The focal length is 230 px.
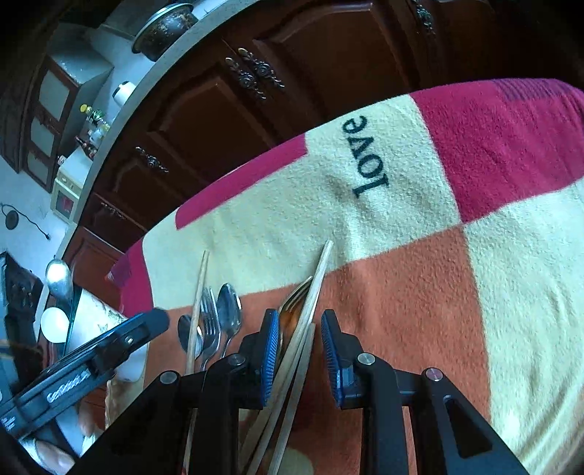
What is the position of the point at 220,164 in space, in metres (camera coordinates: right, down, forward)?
(-0.224, -0.289, 0.614)

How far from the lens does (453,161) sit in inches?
4.06

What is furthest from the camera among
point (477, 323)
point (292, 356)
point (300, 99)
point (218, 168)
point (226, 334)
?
point (218, 168)

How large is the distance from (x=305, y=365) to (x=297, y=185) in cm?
12.1

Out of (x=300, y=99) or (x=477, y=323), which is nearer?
(x=477, y=323)

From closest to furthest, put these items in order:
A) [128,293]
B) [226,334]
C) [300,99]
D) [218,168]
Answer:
[226,334] < [128,293] < [300,99] < [218,168]

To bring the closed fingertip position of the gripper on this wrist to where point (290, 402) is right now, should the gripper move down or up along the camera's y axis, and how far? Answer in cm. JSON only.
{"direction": "down", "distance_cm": 5.0}

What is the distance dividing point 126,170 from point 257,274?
768mm

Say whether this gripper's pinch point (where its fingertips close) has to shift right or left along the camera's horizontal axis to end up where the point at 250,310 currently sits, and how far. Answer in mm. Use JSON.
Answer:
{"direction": "left", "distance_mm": 36}

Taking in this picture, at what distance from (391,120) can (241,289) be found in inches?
6.79

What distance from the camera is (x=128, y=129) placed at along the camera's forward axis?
45.1 centimetres

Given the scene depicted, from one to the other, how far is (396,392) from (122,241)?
1.325m

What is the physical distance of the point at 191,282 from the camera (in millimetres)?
221

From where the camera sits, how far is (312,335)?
133 mm

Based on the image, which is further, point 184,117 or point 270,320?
point 184,117

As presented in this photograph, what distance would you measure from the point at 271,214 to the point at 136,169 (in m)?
0.727

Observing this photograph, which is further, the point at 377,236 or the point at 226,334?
the point at 226,334

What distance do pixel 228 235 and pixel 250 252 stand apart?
2.8cm

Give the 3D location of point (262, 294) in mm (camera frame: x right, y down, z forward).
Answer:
(-24, 27, 173)

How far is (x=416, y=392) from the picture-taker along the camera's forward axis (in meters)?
0.061

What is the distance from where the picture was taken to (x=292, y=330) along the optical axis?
5.52 inches

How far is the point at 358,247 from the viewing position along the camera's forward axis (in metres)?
0.139

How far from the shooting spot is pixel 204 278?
0.684 ft

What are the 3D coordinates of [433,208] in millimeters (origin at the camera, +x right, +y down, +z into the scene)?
(83, -31, 114)

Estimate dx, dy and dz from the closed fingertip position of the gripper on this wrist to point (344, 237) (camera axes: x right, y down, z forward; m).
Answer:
(0.031, -0.051, 0.015)

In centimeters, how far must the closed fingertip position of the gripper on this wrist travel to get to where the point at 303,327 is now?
0.6

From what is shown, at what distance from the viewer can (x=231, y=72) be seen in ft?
1.210
